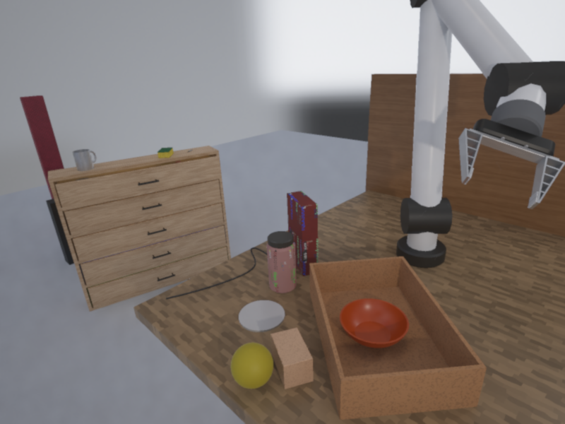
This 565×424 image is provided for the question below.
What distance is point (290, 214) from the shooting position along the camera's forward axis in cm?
85.8

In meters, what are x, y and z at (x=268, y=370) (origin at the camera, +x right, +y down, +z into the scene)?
(-0.022, 0.239, 0.543)

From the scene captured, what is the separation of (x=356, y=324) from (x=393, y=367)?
0.107 meters

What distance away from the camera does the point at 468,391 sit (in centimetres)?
50.5

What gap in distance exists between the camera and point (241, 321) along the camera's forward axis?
0.704 meters

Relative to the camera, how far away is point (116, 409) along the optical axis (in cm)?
145.3

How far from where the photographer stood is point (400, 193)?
1269 mm

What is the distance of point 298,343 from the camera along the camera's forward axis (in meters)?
0.582

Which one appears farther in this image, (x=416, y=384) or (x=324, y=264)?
(x=324, y=264)

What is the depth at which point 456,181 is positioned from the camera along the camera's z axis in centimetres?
111.8

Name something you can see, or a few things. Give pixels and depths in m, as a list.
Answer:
- box (292, 357): 0.555 m
- jar (281, 261): 0.749 m

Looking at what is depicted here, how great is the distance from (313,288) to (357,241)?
0.317 metres

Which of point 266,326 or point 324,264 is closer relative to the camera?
point 266,326

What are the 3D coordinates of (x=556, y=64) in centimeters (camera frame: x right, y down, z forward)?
(44.0, -23.6, 57.7)

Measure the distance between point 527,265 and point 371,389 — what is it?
0.590 metres

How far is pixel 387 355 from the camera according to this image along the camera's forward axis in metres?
0.611

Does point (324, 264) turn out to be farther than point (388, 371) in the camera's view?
Yes

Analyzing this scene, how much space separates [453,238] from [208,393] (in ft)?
3.796
